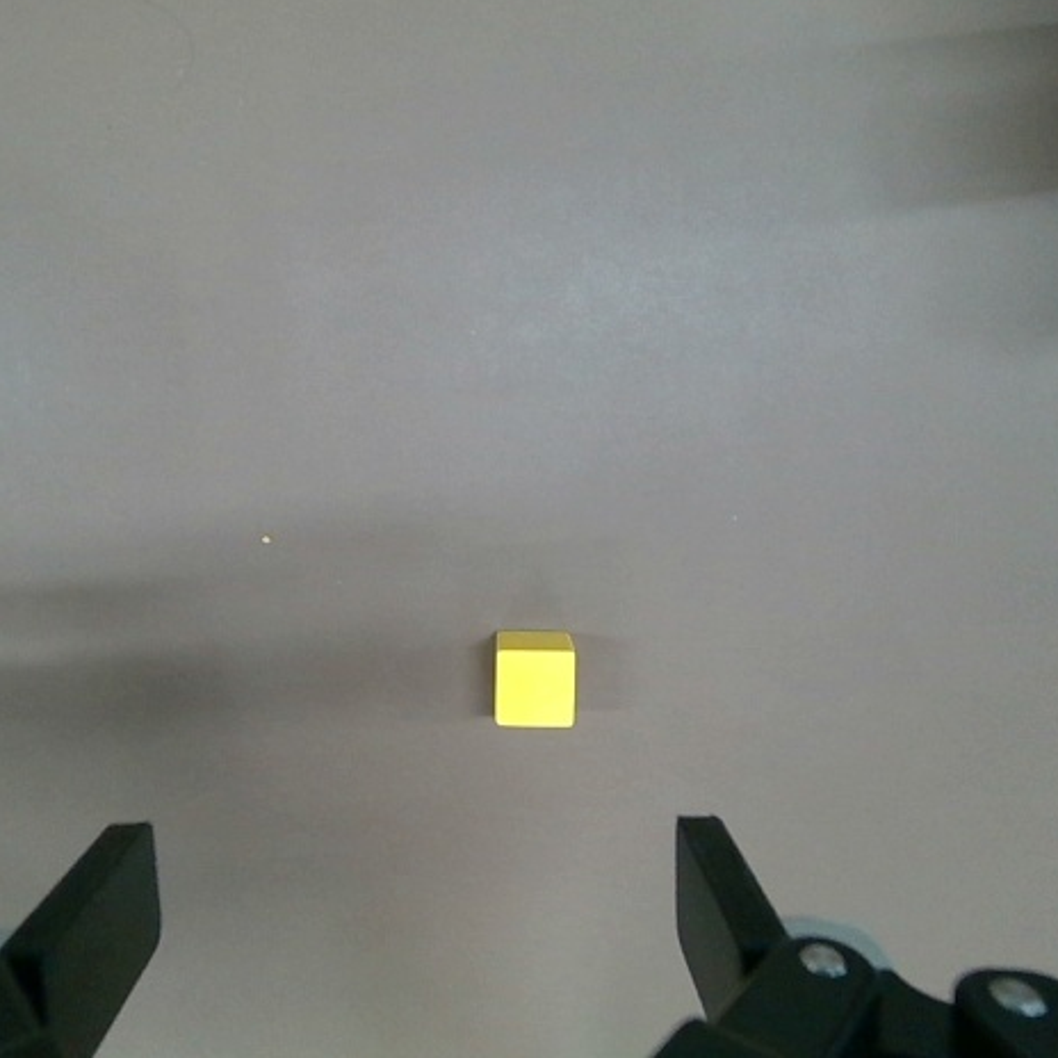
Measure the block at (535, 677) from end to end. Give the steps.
Physical size ~ 6.3 cm
Opposite edges: (535, 630), (535, 728)
Apparent size = 728 - 630 = 98 px
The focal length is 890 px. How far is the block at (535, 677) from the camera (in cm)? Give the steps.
Depth = focal length * physical size / apparent size = 890 * 6.3 / 98 = 57.2 cm
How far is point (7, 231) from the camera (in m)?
0.574
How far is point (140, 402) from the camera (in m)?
0.586
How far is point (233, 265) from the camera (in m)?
0.573
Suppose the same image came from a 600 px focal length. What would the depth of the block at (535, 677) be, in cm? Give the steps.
Depth = focal length * physical size / apparent size = 600 * 6.3 / 98 = 38.6 cm
